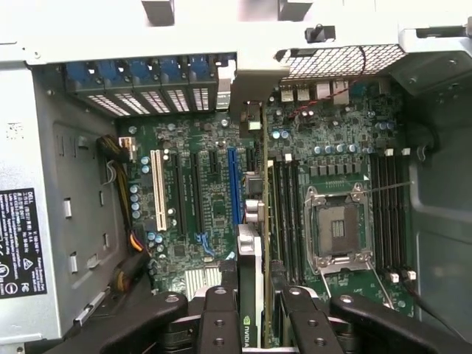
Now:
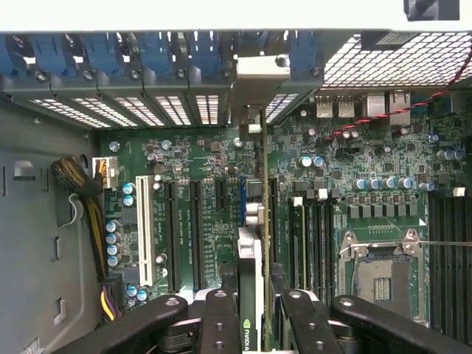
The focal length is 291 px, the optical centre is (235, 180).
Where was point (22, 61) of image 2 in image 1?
[88, 72]
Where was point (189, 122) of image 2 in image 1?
[187, 109]
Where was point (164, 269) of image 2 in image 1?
[173, 220]
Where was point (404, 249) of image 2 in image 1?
[352, 198]
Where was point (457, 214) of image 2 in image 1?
[391, 170]
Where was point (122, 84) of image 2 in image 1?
[148, 83]
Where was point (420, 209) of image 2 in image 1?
[363, 168]
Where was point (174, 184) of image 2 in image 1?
[178, 156]
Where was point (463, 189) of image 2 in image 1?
[392, 150]
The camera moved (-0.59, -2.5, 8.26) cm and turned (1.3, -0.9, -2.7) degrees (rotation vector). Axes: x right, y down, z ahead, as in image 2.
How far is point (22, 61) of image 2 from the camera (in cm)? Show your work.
Match in image 1: (88, 72)
Lens distortion: small
With the camera's turn undone = (88, 72) rotated by (-1.3, 0.9, 2.7) degrees = (100, 74)
Parallax in x = 100 - 22 = 78 px
Pixels from centre = 100 - 235 = -135 px
Depth = (focal length × move right - pixels from centre × move ahead) / parallax = (291 × (-0.59) - (-135) × 8.26) / 78 = (-171.69 - (-1115.1)) / 78 = 943.41 / 78 = 12.1 cm
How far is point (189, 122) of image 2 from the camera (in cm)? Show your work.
Match in image 1: (187, 109)
Lens distortion: small
With the camera's turn undone = (187, 109) rotated by (-1.3, 0.9, 2.7) degrees = (195, 114)
Parallax in y = 114 - 122 = -8 px, too small to triangulate
Depth by eye ≈ 21.7 cm
